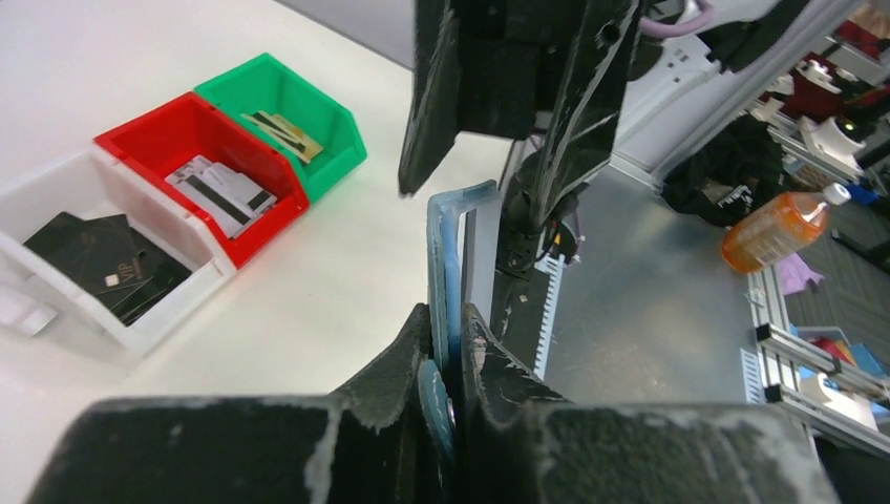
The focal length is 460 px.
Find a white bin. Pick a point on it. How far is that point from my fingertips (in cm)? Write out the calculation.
Where the fingertips would meet: pixel (446, 310), depth ≈ 14.9 cm
White bin: pixel (87, 186), depth ≈ 45.7 cm
Forward = object depth - fingertip depth = 45.7 - 14.9 = 30.8 cm
Right of the fingertips ≈ -36.9 cm
Down from the fingertips ≈ -8.7 cm
Distance = √(forward² + right² + down²) = √(30.8² + (-36.9)² + (-8.7)²) = 48.8 cm
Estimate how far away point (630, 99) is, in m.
0.526
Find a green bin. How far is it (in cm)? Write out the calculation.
Pixel: (260, 86)
Opposite edges: (237, 67), (347, 173)
Apparent span = √((347 - 237)² + (173 - 67)²) = 153 px
True span ≈ 18.3 cm
Distance from the camera = focal length × true span / apparent span = 460 × 18.3 / 153 = 55.0 cm
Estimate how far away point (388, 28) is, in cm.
84.3
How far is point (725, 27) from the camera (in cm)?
46.9
